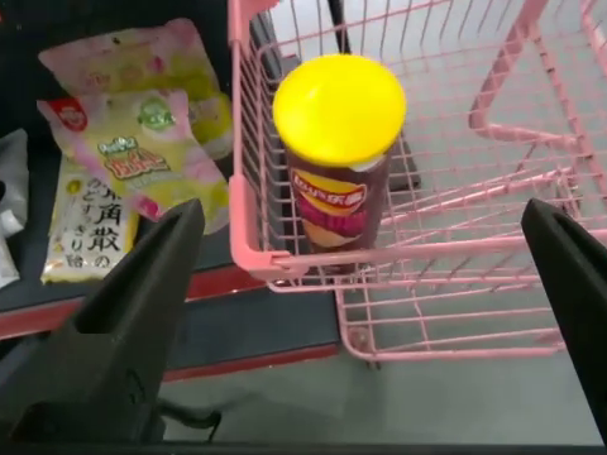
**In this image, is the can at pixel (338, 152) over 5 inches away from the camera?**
Yes

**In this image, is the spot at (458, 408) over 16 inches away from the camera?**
Yes

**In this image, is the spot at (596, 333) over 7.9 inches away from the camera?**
No

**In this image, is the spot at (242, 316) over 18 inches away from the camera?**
Yes

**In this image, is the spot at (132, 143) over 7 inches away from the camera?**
Yes

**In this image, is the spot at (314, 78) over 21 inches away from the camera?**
No

